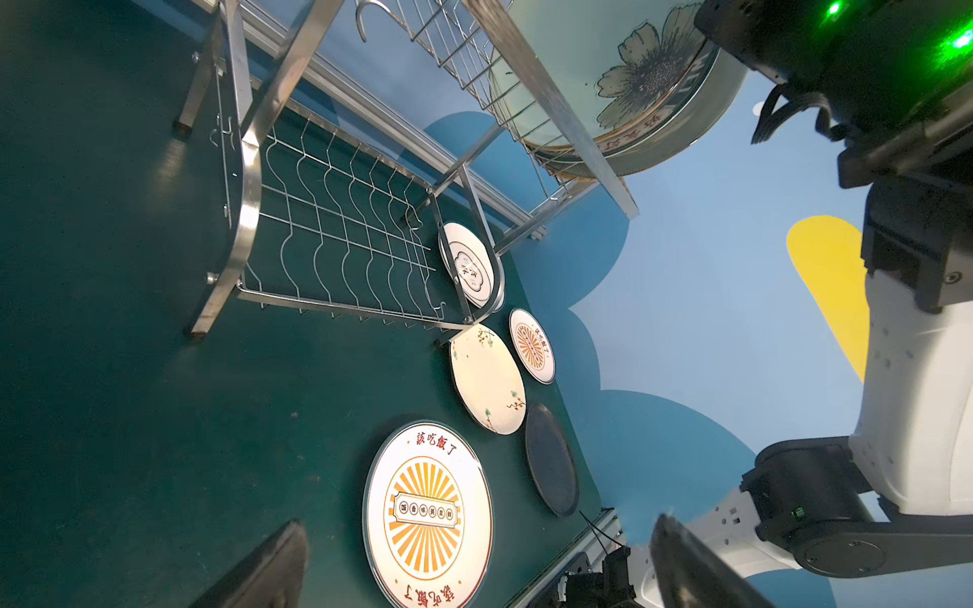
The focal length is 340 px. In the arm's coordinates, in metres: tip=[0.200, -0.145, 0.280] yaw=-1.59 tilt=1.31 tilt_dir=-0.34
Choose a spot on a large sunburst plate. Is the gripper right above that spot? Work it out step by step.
Large sunburst plate: pixel (427, 513)
Going straight down, the gripper lands at: (188, 584)
Error right in the picture ≈ 0.201 m
Error up in the picture ≈ 0.074 m
Picture right, in the arm's axes = (cos(yaw), sin(yaw)) = (cos(-1.59), sin(-1.59)) = (-0.019, -1.000)
Picture up, in the arm's axes = (-sin(yaw), cos(yaw)) = (1.000, -0.019)
Move = error right · picture right + error up · picture up = 0.201 · (-0.019, -1.000) + 0.074 · (1.000, -0.019) = (0.070, -0.202) m
Target = tip + move = (0.200, -0.145) + (0.070, -0.202) = (0.270, -0.347) m
Distance to move = √(0.070² + (-0.202)²) = 0.214 m
Lined up (within 0.02 m)? 0.214 ≥ 0.02, so no
